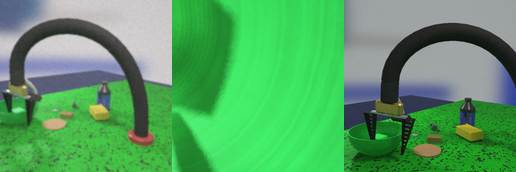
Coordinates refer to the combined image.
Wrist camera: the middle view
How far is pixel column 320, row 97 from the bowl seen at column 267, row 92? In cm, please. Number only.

2.5

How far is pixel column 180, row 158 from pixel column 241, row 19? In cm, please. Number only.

6.9

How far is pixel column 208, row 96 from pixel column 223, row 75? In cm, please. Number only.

1.3

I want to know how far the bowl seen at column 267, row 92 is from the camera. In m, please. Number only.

0.087

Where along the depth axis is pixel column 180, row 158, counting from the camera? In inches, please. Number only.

4.4

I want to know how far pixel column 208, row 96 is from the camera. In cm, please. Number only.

10.8

